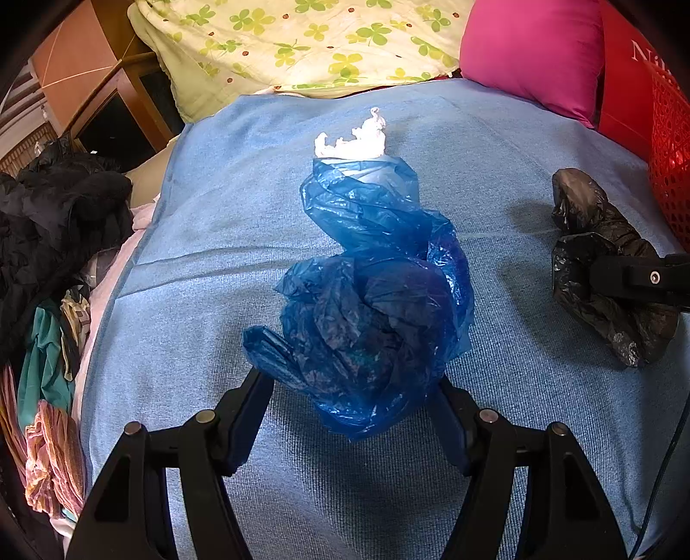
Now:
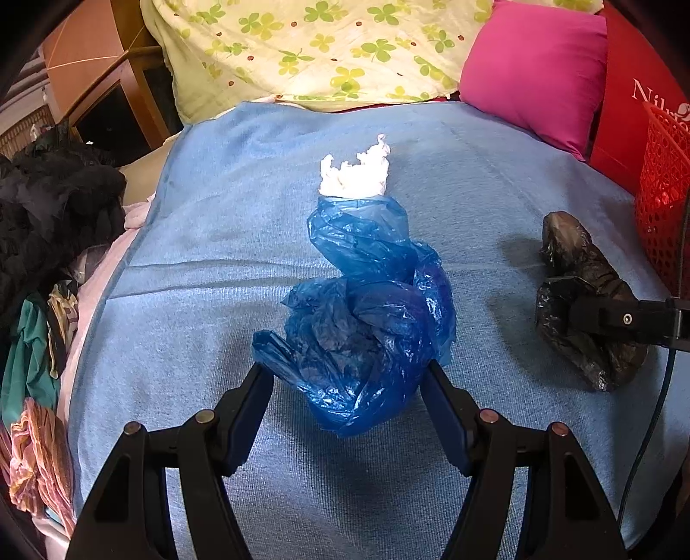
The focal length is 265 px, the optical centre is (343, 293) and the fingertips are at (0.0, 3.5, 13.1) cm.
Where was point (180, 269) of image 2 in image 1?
[182, 262]
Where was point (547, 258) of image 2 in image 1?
[560, 220]
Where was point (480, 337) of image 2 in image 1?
[492, 311]
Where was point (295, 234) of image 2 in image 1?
[295, 216]
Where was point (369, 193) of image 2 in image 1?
[373, 155]
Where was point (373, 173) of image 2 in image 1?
[370, 148]
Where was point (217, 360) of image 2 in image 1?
[214, 348]
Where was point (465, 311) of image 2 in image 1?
[474, 282]
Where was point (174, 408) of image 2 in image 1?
[174, 399]
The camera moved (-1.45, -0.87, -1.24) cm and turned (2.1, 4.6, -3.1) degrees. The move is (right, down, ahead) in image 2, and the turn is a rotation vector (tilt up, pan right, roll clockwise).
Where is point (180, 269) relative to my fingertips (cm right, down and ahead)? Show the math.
Same point in image 1: (182, 262)
Lens distortion: significant, but it mostly cancels in the depth
Without the rotation = (182, 262) rotated by (-2.1, -4.6, 3.1) degrees = (154, 261)
Shift in x = 154 - 180 = -26 px
Pixels from centre = 154 - 343 = -189 px
Depth = (focal length · move right - pixels from centre · move ahead) / shift = (265 · (-1.45) - (-189) · (-1.24)) / (-26) = (-384.25 - 234.36) / (-26) = -618.61 / (-26) = 23.8 cm
Right of the camera ≈ -17.0 cm
Down from the camera ≈ -2.5 cm
Offset = (right, down, depth) - fingertips = (-17.0, -2.5, 23.8) - (0.0, 3.5, 13.1) = (-17.0, -6.0, 10.7) cm
Would closing now pinch that exact spot? no
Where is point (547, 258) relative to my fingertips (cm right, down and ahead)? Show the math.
Same point in image 1: (560, 220)
Lens distortion: too large to triangulate
Estimated depth ≈ 14.3 cm
Right of the camera ≈ 14.1 cm
Down from the camera ≈ -2.4 cm
Offset = (right, down, depth) - fingertips = (14.1, -2.4, 14.3) - (0.0, 3.5, 13.1) = (14.1, -5.9, 1.2) cm
Would closing now pinch that exact spot? no
